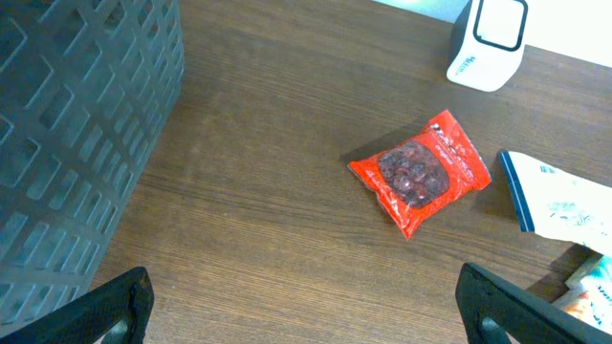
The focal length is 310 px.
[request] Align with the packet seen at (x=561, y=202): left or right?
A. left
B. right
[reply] B. right
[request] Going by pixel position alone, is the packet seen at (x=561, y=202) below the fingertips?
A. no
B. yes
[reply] A. no
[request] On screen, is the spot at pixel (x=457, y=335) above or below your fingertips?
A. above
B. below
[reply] B. below
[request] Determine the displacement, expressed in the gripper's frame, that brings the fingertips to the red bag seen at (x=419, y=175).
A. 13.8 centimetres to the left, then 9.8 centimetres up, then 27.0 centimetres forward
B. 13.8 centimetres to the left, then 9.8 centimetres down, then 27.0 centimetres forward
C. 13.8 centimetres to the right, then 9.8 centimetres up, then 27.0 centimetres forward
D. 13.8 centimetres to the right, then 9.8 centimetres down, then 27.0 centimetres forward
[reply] D. 13.8 centimetres to the right, then 9.8 centimetres down, then 27.0 centimetres forward
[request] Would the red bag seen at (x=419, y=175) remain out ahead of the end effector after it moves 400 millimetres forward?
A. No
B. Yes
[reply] A. No
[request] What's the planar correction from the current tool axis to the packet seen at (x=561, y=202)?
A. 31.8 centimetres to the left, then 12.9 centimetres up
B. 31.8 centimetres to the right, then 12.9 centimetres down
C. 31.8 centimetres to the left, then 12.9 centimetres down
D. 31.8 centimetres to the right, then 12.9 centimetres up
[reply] B. 31.8 centimetres to the right, then 12.9 centimetres down
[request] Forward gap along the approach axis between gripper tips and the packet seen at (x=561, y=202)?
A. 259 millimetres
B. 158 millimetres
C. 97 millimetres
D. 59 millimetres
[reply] A. 259 millimetres
